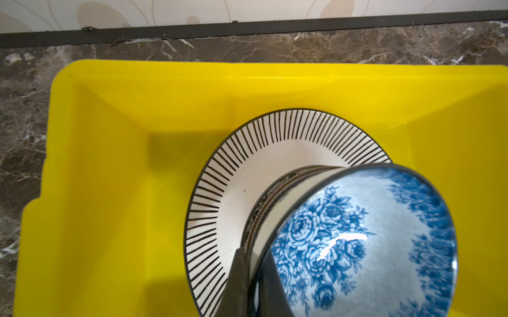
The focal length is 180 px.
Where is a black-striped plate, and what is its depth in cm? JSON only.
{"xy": [290, 139], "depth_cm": 17.9}
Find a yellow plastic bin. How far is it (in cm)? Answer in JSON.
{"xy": [141, 119], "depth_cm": 16.8}
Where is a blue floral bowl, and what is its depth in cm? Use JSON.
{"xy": [364, 245], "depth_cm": 12.7}
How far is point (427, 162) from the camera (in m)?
0.223
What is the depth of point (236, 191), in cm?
17.1
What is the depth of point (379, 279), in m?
0.120
